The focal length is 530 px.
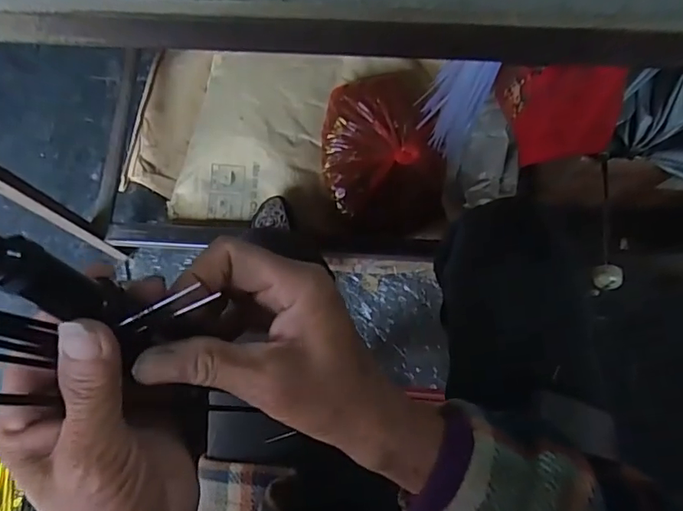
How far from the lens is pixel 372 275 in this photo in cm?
107.3

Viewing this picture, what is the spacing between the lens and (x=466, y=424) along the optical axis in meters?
0.243

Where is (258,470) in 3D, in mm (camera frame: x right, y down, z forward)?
(-63, 163, 399)

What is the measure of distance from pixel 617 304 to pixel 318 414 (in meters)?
1.087

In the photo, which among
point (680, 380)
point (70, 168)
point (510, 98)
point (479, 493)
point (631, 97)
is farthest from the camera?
point (70, 168)

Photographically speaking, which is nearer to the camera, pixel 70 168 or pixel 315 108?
pixel 315 108

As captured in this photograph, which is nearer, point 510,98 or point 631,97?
point 510,98

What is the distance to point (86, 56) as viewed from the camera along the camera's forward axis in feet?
4.105

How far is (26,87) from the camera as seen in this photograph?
4.105 ft

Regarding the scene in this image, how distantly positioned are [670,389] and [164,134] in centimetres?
116.0

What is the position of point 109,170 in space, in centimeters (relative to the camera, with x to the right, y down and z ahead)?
(-44.7, -16.3, 101.2)

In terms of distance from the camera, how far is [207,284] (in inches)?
8.58

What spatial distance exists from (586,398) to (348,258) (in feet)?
2.139

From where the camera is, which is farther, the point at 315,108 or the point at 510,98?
the point at 315,108

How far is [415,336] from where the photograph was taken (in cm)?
105.8

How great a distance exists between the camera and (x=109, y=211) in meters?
0.980

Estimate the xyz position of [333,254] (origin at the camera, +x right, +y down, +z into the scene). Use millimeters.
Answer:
(-16, -2, 1028)

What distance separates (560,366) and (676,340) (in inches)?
29.86

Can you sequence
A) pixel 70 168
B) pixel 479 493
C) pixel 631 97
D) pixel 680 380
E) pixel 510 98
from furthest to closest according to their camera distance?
pixel 70 168
pixel 680 380
pixel 631 97
pixel 510 98
pixel 479 493

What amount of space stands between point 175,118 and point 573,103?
0.834m

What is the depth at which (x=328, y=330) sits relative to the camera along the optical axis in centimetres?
21.8

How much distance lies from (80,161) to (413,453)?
117.8 cm

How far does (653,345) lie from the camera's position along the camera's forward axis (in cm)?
105.6
